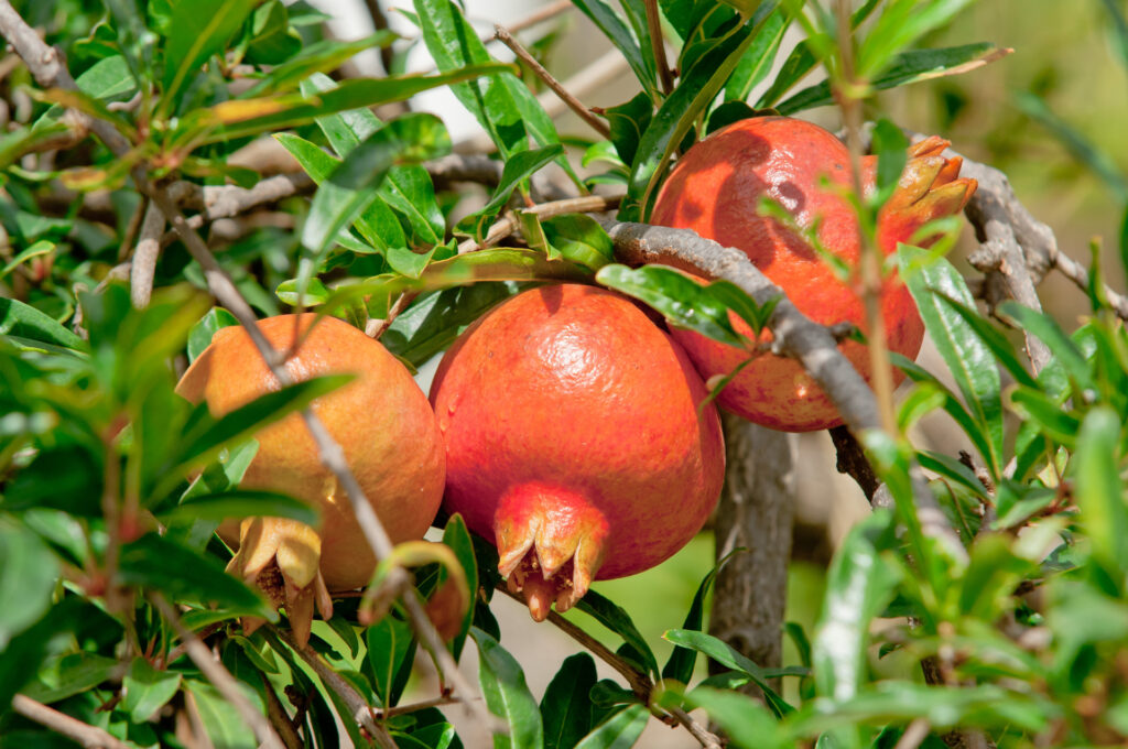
- Could you tell me whether the pomegranate crown at (925, 188) would fit into a gap 0.016m wide?
a) No
b) Yes
- a)
- Let me know the length of the green leaf at (314, 105).
a) 0.167m
b) 0.017m
c) 0.037m
d) 0.078m
- d)
- how far the ripe pomegranate at (575, 440) from the pomegranate crown at (925, 188)
a) 0.117m
b) 0.242m
- a)
- What would you say the width of the ripe pomegranate at (575, 440) is?
a) 0.080m
b) 0.053m
- a)
- As seen in the photo, which lies farther from the camera: the green leaf at (314, 105) or the pomegranate crown at (925, 188)?
a) the pomegranate crown
b) the green leaf
- a)
